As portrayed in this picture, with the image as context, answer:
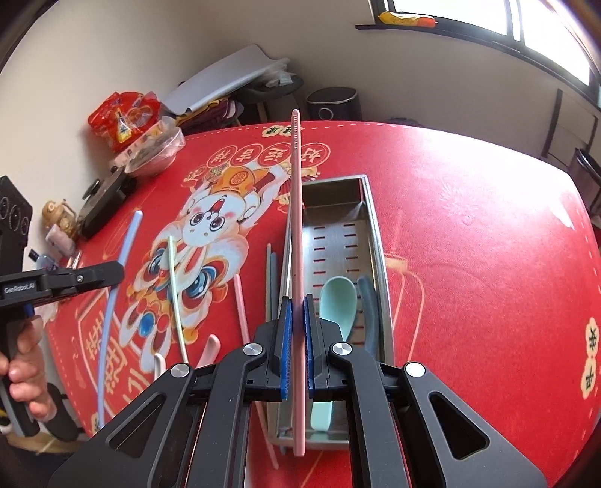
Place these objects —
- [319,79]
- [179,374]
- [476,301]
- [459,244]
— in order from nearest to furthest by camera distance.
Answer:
[179,374], [476,301], [459,244], [319,79]

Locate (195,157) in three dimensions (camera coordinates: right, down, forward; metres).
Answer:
(-0.257, -0.234, 0.521)

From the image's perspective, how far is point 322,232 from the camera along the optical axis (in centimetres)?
28.5

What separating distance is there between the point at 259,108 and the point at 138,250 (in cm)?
90.8

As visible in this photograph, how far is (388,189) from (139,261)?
0.43 meters

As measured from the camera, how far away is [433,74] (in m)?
0.68

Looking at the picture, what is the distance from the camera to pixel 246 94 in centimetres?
83.7

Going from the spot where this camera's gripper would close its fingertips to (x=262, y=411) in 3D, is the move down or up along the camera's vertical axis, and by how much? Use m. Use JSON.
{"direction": "down", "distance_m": 0.119}

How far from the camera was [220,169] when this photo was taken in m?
0.45

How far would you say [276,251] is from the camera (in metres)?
0.29

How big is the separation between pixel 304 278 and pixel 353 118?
942 millimetres

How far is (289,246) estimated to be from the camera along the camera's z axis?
0.773 feet

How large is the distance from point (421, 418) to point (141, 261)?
44.4 cm

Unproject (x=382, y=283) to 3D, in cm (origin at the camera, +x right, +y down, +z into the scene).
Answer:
(7.4, 3.0, 18.8)

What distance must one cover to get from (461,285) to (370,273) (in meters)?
0.11

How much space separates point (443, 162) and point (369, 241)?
211 millimetres

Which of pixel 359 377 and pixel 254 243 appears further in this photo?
pixel 254 243

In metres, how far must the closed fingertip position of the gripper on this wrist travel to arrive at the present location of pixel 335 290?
0.10

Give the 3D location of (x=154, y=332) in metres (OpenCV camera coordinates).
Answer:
(-0.195, 0.115, 0.263)

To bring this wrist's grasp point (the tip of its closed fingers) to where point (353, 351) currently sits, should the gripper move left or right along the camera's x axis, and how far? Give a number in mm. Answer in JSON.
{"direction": "right", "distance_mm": 20}

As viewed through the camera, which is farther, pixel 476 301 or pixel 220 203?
pixel 220 203

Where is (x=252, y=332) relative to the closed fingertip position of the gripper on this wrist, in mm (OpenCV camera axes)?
(-48, 52, 105)

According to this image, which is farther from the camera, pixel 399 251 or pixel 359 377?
pixel 399 251

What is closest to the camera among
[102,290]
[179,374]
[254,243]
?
[179,374]

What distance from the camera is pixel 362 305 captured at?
0.705 ft

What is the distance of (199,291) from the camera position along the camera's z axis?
0.931ft

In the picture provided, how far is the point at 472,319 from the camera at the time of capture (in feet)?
0.58
